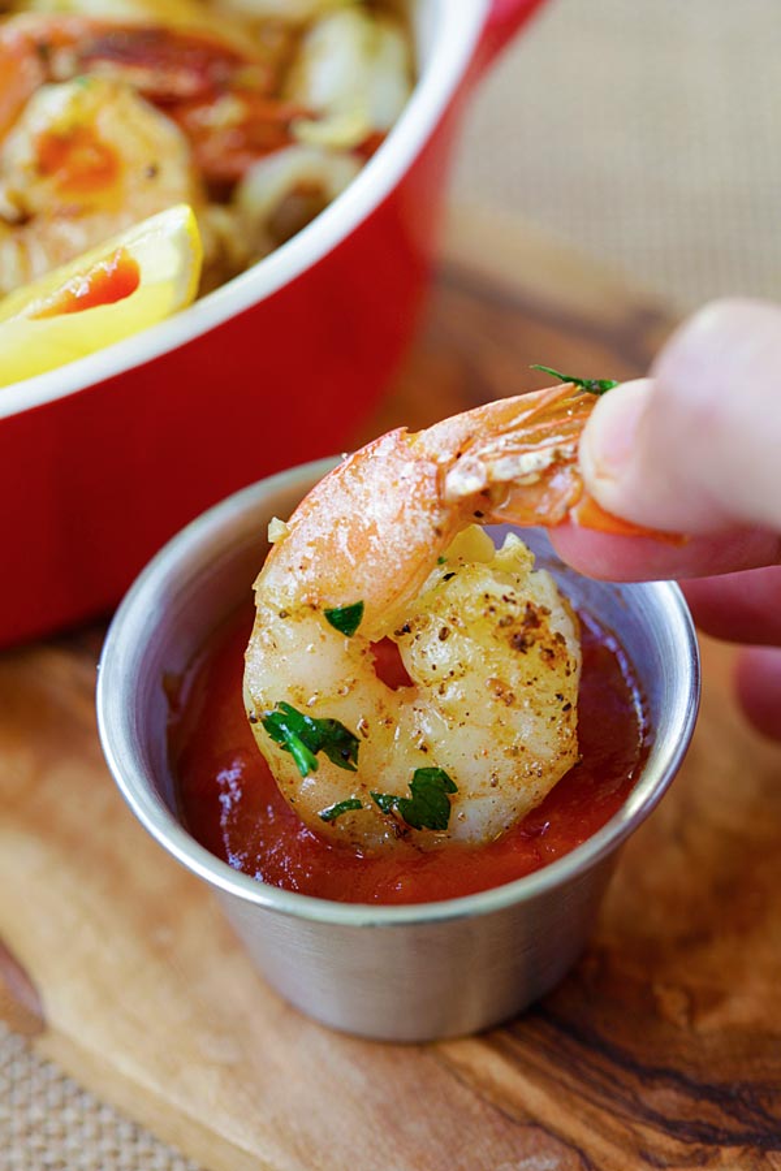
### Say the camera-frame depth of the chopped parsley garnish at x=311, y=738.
About 21.5 cm.

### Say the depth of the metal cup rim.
About 20.5 cm.

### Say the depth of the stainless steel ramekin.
About 21.3 cm.

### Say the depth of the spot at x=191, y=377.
About 25.5 cm.

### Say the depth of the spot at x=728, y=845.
About 26.1 cm.

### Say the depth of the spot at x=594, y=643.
About 24.6 cm.

